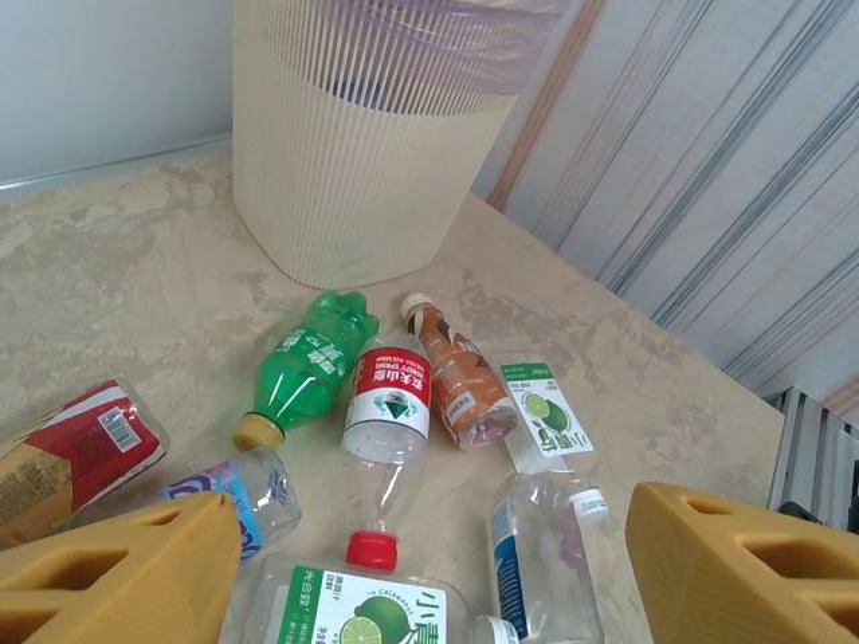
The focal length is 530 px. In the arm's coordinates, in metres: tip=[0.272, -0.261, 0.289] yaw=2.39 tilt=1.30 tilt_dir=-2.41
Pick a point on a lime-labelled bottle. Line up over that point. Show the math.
Lime-labelled bottle: at (363, 609)
Where the gripper would land: below the image
Error right in the image ≈ 0.037 m
Error up in the image ≈ 0.060 m
Image right, in the arm's axes = (cos(yaw), sin(yaw)) = (cos(2.39), sin(2.39)) = (-0.731, 0.683)
Image up, in the arm's axes = (-sin(yaw), cos(yaw)) = (-0.683, -0.731)
Move = error right · image right + error up · image up = 0.037 · (-0.731, 0.683) + 0.060 · (-0.683, -0.731) = (-0.068, -0.019) m
New position = tip + move = (0.272, -0.261) + (-0.068, -0.019) = (0.204, -0.280) m
Length of the move = √((-0.068)² + (-0.019)²) = 0.071 m
Lined up before moving (within 0.02 m)? 0.071 ≥ 0.02, so no
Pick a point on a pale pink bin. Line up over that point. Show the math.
Pale pink bin: at (371, 136)
Where the gripper would land: below the image
Error right in the image ≈ -0.018 m
Error up in the image ≈ 0.346 m
Image right, in the arm's axes = (cos(yaw), sin(yaw)) = (cos(2.39), sin(2.39)) = (-0.731, 0.683)
Image up, in the arm's axes = (-sin(yaw), cos(yaw)) = (-0.683, -0.731)
Move = error right · image right + error up · image up = -0.018 · (-0.731, 0.683) + 0.346 · (-0.683, -0.731) = (-0.223, -0.265) m
New position = tip + move = (0.272, -0.261) + (-0.223, -0.265) = (0.049, -0.526) m
Length of the move = √((-0.223)² + (-0.265)²) = 0.346 m
Lined up before moving (within 0.02 m)? 0.346 ≥ 0.02, so no
